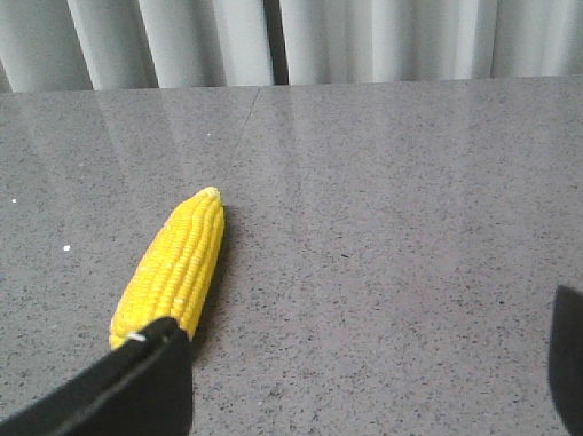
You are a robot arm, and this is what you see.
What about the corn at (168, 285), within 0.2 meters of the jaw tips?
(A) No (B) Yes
A
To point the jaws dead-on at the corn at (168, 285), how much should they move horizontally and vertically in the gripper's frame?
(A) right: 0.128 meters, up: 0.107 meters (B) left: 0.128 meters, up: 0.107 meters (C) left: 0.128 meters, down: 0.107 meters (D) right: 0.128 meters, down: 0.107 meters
C
